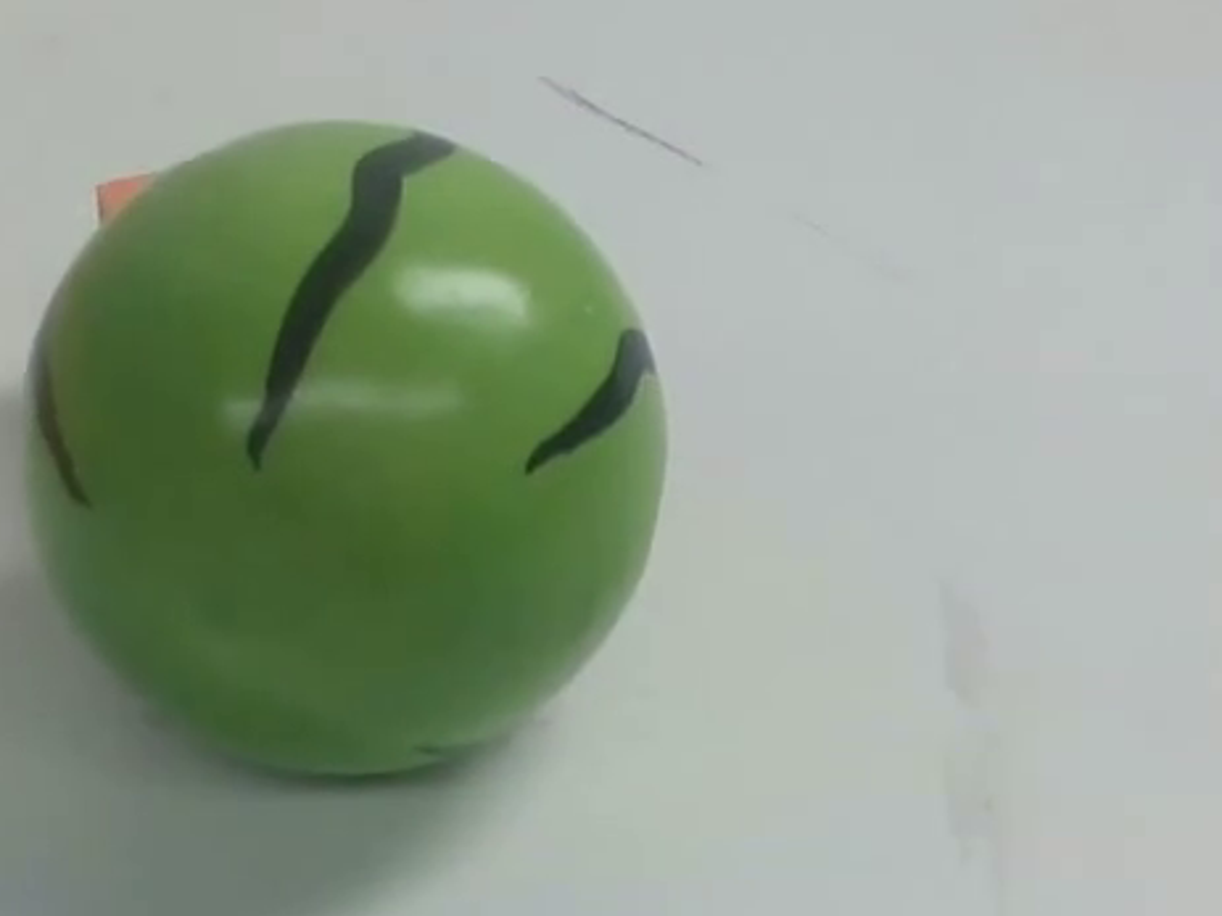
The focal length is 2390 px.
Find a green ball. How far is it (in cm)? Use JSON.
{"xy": [344, 365], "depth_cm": 25.2}
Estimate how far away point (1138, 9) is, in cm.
45.1
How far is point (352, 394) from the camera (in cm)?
25.2
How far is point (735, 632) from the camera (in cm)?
32.2
